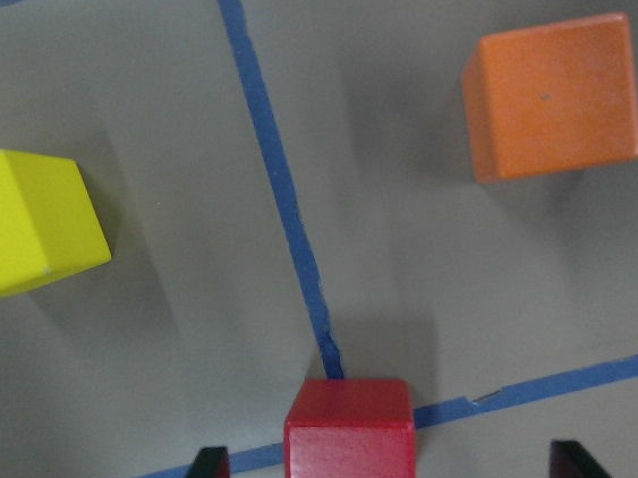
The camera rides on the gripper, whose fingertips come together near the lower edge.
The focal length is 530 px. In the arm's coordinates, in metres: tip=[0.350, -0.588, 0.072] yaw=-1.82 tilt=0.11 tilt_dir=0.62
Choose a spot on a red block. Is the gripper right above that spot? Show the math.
Red block: pixel (348, 428)
Where the gripper would land: (387, 407)
Error right in the image ≈ -0.014 m
Error up in the image ≈ -0.005 m
Image right, in the arm's axes = (cos(yaw), sin(yaw)) = (cos(-1.82), sin(-1.82)) = (-0.247, -0.969)
Image up, in the arm's axes = (-sin(yaw), cos(yaw)) = (0.969, -0.247)
Move = error right * image right + error up * image up = -0.014 * (-0.247, -0.969) + (-0.005) * (0.969, -0.247) = (-0.001, 0.015) m
New position = tip + move = (0.350, -0.588) + (-0.001, 0.015) = (0.349, -0.573) m
Length of the move = sqrt((-0.001)^2 + 0.015^2) = 0.015 m
Lined up (within 0.02 m)? 0.015 < 0.02, so yes
